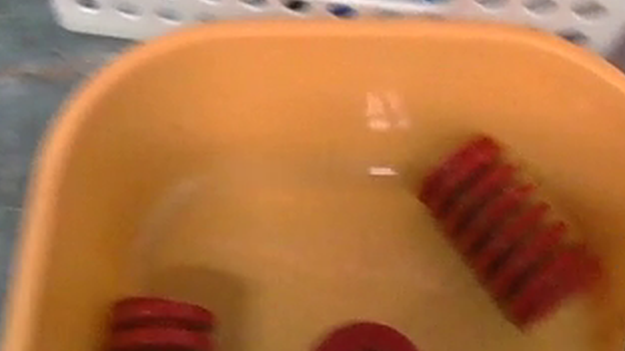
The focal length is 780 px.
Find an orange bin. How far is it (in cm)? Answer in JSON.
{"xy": [233, 169], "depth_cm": 25.0}
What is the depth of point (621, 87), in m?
0.203
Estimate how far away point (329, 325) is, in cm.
22.8
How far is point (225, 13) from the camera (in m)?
0.259
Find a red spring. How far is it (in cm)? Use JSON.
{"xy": [523, 253], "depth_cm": 21.7}
